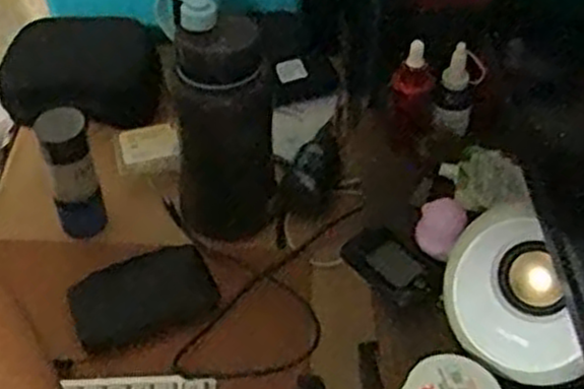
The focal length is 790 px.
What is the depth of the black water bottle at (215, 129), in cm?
68.4
